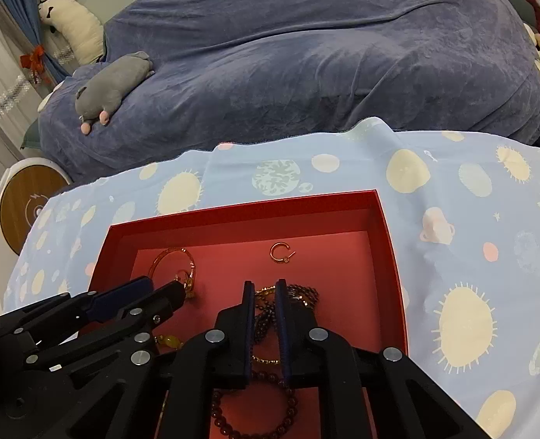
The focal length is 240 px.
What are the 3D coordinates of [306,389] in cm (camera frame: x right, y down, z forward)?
(2.5, 11.2, 13.0)

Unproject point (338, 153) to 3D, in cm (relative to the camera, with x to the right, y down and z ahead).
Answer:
(7.4, -7.2, 24.6)

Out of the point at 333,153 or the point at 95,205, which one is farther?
the point at 95,205

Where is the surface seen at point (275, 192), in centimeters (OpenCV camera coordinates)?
(0.6, -2.7, 23.8)

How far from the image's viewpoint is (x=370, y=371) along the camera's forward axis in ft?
0.206

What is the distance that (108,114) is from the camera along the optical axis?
714 millimetres

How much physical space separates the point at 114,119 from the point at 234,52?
0.516 metres

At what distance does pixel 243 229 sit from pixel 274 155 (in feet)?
0.362

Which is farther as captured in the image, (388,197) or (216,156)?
(216,156)

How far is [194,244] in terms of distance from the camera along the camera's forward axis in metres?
0.217

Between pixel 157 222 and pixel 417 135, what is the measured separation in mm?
294

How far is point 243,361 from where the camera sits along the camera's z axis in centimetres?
6.7

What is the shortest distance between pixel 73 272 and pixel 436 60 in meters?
0.958

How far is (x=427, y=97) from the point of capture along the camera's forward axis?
0.517m

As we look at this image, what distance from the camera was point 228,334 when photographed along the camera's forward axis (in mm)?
80

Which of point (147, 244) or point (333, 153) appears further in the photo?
point (333, 153)

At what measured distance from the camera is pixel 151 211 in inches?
10.56

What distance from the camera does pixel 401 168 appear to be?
0.654 feet

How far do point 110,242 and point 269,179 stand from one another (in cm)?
17.4

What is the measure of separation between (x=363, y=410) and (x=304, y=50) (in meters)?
0.767

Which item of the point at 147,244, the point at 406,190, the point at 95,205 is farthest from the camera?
the point at 95,205

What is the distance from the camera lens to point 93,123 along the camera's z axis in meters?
0.758

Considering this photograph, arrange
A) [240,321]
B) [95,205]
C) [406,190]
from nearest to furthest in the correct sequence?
1. [240,321]
2. [406,190]
3. [95,205]
